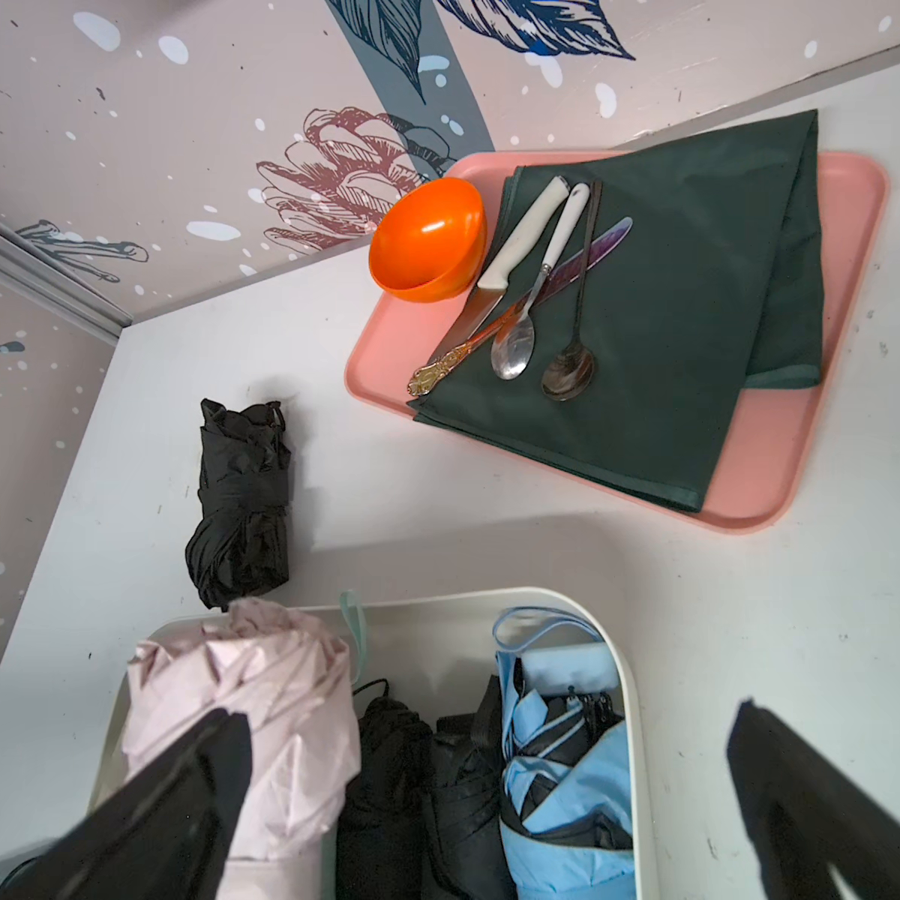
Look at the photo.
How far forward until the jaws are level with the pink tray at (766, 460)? about 213 millimetres
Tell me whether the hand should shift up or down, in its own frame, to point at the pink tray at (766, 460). down
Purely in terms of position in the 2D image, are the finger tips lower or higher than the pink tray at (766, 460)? lower
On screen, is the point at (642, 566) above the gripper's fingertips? yes
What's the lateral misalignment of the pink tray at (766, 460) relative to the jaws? right by 172 millimetres
